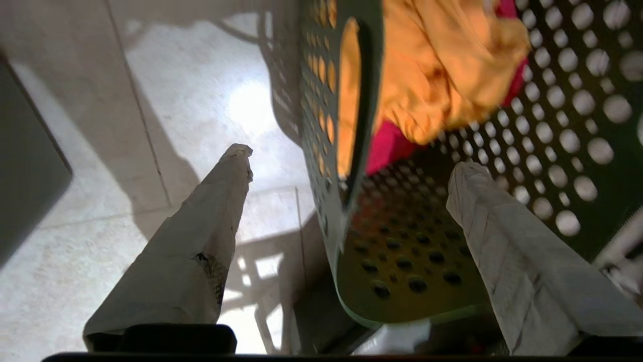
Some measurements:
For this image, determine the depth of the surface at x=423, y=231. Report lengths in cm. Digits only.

38.6

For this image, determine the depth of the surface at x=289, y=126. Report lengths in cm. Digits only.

55.4

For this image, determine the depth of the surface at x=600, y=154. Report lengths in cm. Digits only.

29.4

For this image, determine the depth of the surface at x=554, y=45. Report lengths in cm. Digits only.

32.4

